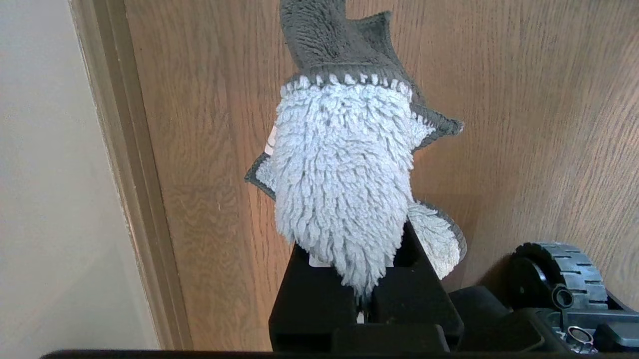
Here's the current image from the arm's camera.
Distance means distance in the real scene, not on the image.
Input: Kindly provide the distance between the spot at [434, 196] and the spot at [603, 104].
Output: around 251 millimetres
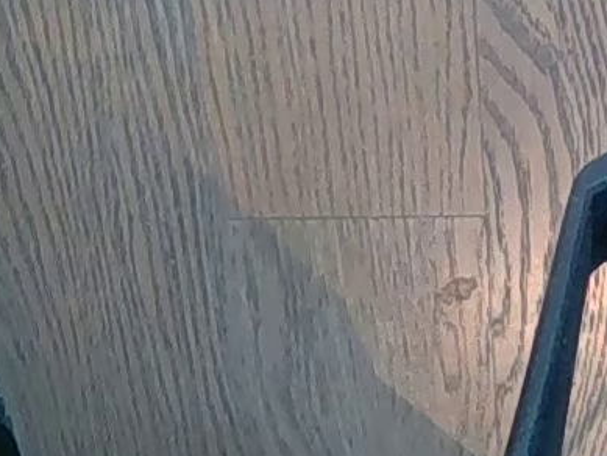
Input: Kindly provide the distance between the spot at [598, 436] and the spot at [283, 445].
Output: around 165 millimetres
